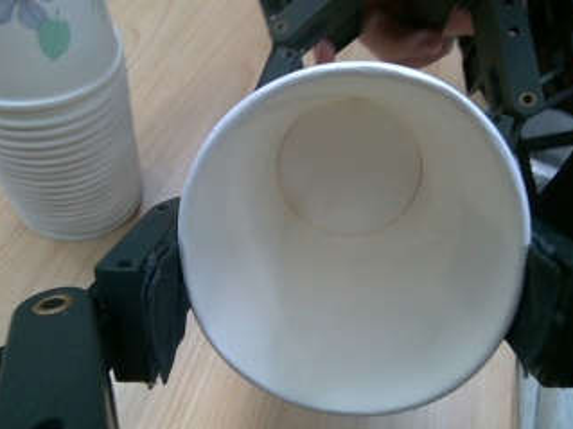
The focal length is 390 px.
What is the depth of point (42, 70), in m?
0.136
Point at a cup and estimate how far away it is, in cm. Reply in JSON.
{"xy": [352, 223], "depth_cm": 14.7}
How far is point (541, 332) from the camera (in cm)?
7.4
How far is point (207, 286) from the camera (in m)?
0.087
